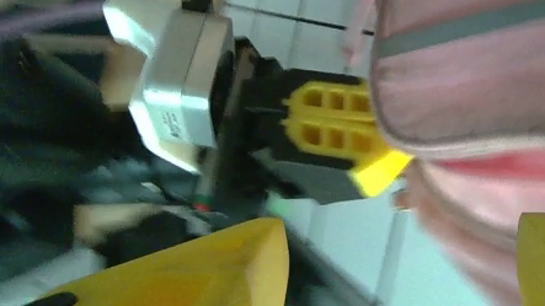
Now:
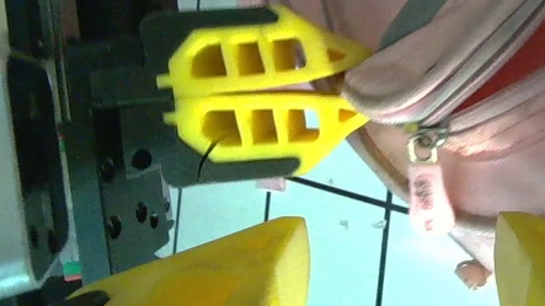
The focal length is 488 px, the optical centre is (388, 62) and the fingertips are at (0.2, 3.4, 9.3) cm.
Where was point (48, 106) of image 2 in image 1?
[223, 104]
